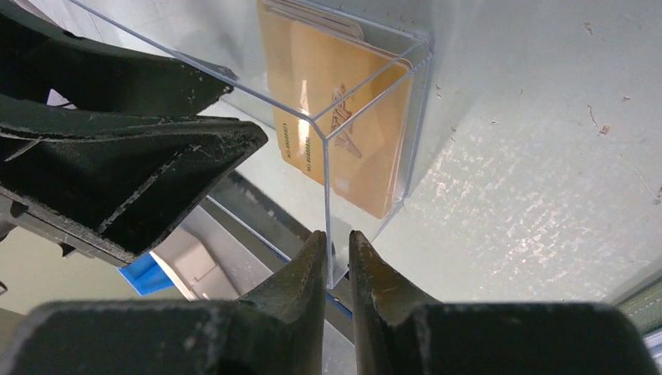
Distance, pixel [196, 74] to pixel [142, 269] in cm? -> Roughly 53.8 cm in a straight line.
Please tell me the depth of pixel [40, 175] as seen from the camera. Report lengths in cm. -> About 13.3 cm.
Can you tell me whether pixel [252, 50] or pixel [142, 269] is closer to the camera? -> It looks like pixel [252, 50] is nearer.
